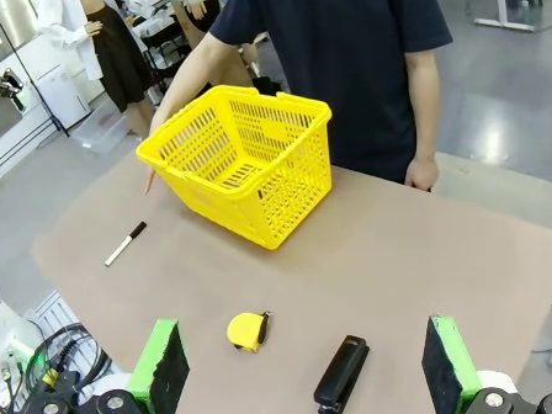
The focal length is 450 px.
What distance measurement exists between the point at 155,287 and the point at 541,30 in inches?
117.97

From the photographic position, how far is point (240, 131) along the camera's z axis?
3.435ft

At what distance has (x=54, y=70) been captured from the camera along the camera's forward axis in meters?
3.745

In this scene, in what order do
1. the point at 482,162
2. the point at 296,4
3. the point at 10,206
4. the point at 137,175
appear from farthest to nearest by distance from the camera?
the point at 10,206 → the point at 482,162 → the point at 137,175 → the point at 296,4

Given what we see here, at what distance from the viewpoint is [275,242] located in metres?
0.853

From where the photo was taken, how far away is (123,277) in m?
1.042

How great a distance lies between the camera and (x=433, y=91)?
0.837 metres

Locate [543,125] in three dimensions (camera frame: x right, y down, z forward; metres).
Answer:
(1.362, -0.409, 1.983)

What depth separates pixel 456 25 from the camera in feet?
9.963

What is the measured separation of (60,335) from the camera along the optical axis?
1.128 metres

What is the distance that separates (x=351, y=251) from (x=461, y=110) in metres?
1.899

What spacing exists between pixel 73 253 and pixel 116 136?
2427 mm

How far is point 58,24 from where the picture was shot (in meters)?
2.179

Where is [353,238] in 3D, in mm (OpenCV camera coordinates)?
(141, 58, 818)

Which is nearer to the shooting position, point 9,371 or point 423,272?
point 423,272

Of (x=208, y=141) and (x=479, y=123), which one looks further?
(x=479, y=123)

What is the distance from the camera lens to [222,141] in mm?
1046

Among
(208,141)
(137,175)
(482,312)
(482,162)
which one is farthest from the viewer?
(482,162)

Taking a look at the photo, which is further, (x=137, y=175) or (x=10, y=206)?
(x=10, y=206)

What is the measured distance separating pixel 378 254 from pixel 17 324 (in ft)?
3.372

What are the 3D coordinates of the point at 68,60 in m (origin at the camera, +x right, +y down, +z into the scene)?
(-1.974, -1.360, 3.794)

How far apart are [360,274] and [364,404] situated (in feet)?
0.772

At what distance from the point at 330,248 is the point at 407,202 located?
167mm
